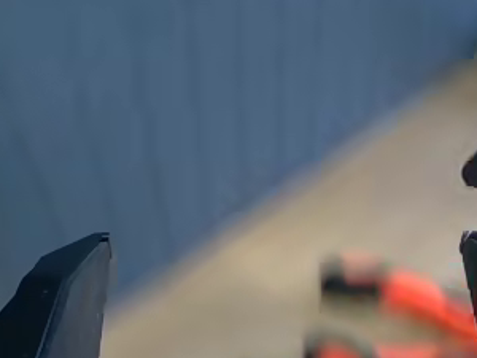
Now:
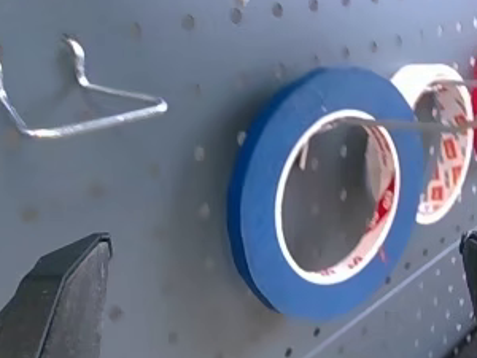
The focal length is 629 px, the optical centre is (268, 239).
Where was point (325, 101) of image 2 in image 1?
out of view
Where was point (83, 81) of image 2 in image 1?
out of view
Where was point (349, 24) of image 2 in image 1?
out of view
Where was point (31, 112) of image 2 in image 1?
out of view
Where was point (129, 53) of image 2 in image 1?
out of view
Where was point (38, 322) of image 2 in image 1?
on the gripper
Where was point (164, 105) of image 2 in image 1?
out of view
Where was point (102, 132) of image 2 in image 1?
out of view
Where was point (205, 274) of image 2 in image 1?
out of view
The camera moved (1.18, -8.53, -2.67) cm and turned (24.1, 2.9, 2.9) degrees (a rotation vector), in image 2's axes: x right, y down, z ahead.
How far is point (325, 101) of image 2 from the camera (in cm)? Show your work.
In image 1: out of view, so can't triangulate
Estimated depth ≈ 28.9 cm
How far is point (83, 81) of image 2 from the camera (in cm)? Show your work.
In image 1: out of view, so can't triangulate
Estimated depth ≈ 21.3 cm
